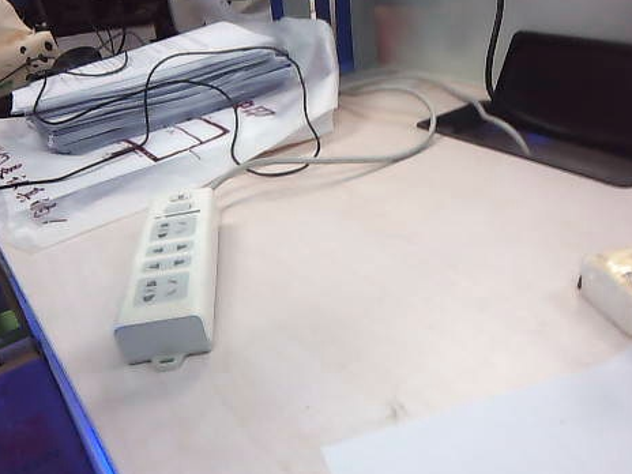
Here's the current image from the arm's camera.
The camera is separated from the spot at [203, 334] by 38.5 centimetres.
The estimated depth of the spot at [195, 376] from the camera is 37.6 centimetres.
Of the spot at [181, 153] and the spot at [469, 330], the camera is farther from the spot at [181, 153].
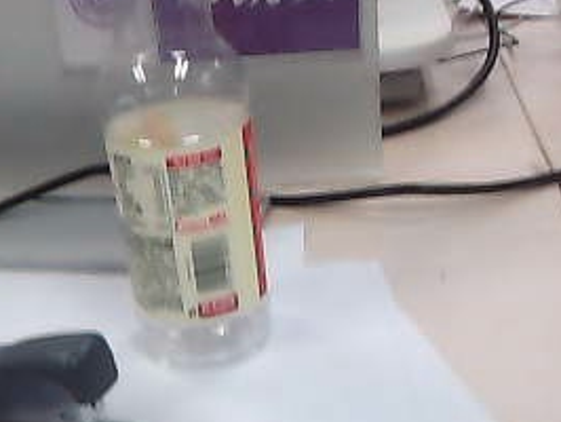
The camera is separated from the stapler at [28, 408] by 36.0 centimetres.
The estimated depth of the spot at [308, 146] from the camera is 60.6 centimetres.
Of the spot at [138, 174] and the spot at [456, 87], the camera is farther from the spot at [456, 87].
